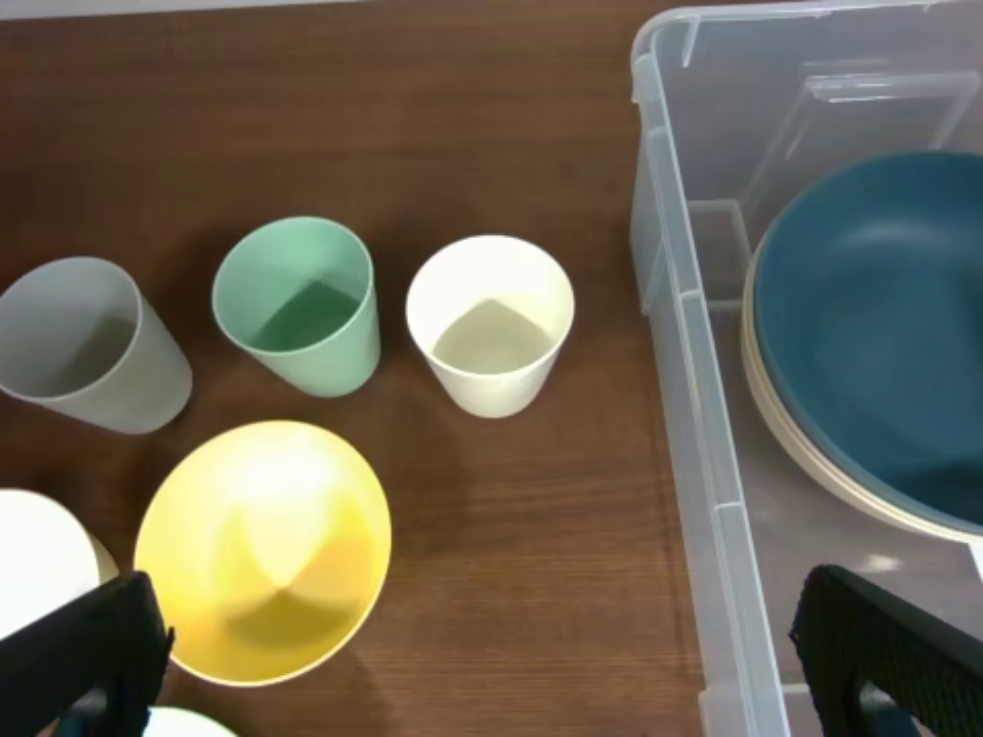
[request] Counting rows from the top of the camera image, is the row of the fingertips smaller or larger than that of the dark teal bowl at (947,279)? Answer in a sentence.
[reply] The row number is larger for the fingertips.
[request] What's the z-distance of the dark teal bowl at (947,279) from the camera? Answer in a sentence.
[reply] In this image, the depth of the dark teal bowl at (947,279) is roughly 14.1 inches.
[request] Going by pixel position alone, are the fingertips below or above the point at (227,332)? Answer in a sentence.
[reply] The fingertips appear below the point at (227,332) in the photo.
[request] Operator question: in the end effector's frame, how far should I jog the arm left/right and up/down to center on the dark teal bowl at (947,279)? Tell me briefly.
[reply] You'd move 9.8 inches right and 1.6 inches down.
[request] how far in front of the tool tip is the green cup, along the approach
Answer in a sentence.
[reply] The gripper's remaining advance to be level with the green cup is 11.0 inches.
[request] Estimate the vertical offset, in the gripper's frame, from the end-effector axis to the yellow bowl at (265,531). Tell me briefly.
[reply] You'd move 6.2 inches down.
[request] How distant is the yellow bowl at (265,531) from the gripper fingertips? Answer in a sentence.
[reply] The Euclidean distance from the gripper fingertips to the yellow bowl at (265,531) is 11.2 inches.
